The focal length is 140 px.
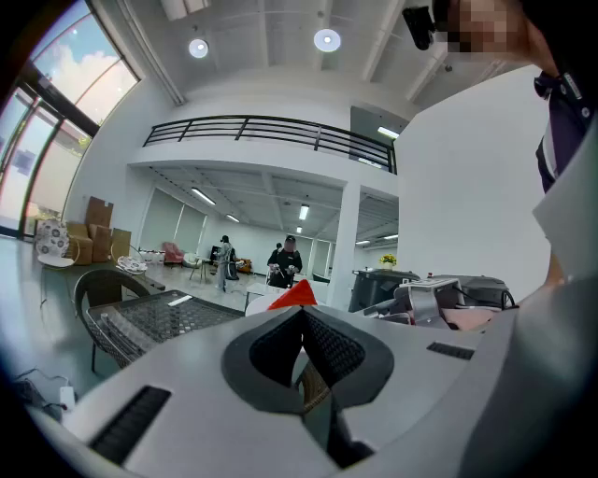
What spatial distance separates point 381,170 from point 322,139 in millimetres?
1164

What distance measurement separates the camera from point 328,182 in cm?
210.4

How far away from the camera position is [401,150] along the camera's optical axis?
1.993m

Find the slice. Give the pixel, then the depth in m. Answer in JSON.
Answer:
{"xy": [297, 296], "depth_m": 0.191}

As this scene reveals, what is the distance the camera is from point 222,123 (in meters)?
2.142

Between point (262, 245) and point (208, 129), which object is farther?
point (262, 245)

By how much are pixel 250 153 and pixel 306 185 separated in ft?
4.110

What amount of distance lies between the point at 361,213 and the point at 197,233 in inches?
249.31

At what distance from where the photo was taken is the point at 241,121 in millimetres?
2203

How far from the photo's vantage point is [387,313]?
0.156 metres

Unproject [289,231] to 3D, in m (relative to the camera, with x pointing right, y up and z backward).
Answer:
(-0.459, 0.224, -5.751)

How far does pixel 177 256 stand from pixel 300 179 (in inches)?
187.59

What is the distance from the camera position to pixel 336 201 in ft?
10.653

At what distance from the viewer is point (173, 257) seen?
374.9 cm

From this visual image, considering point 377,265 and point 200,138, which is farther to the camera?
point 377,265

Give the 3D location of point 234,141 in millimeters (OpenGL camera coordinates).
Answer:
(-1098, 1597, -1949)

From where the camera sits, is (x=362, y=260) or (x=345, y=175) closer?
(x=345, y=175)

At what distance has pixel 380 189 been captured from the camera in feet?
6.576
